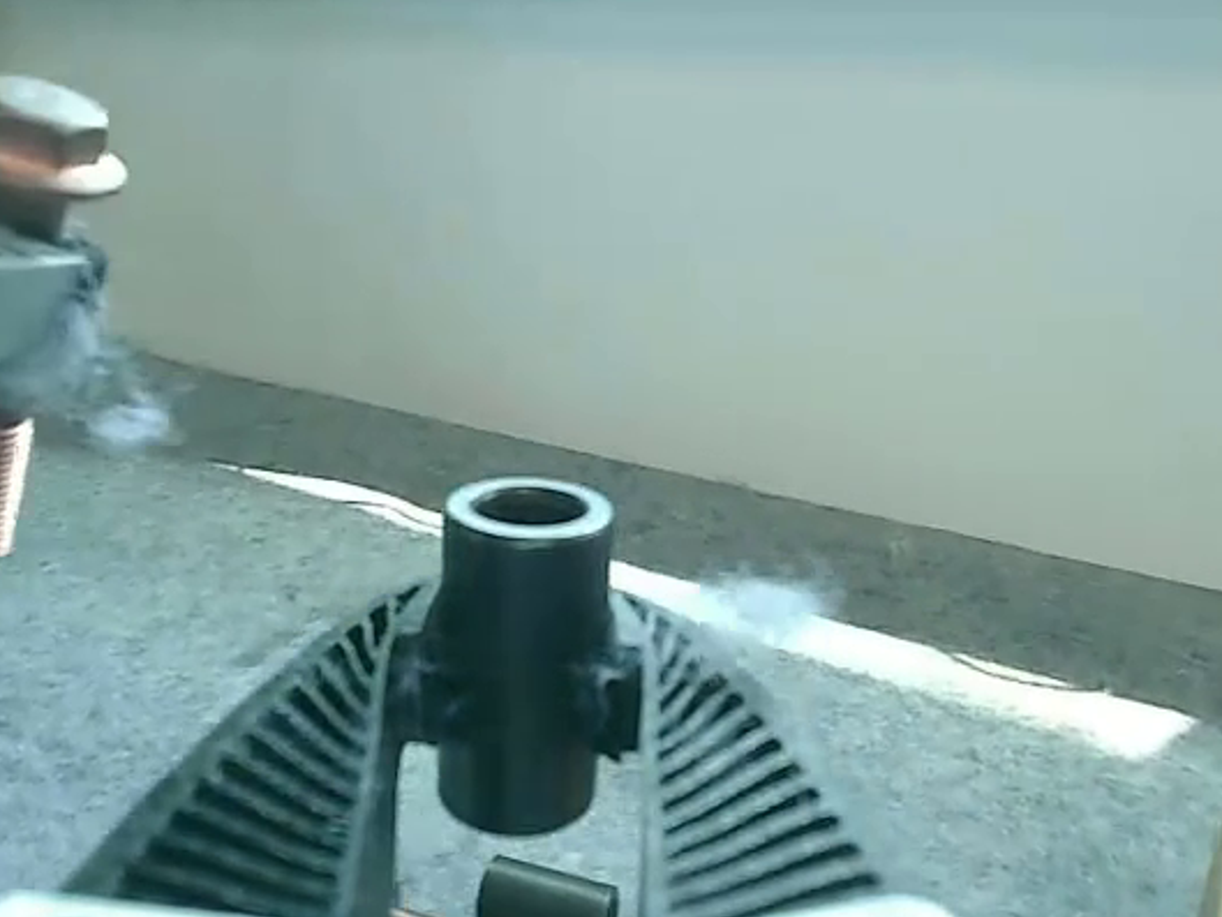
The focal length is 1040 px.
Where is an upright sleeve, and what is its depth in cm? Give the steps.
Location: (523, 666)
Opposite edges: (502, 835), (566, 483)
Apparent size = sqrt((566 - 502)^2 + (835 - 483)^2) = 358 px
True size: about 3.7 cm
Distance = focal length * true size / apparent size = 1040 * 3.7 / 358 = 10.7 cm
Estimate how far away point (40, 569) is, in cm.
44.6
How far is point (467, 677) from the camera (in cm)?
10.4
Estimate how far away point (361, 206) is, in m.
0.59
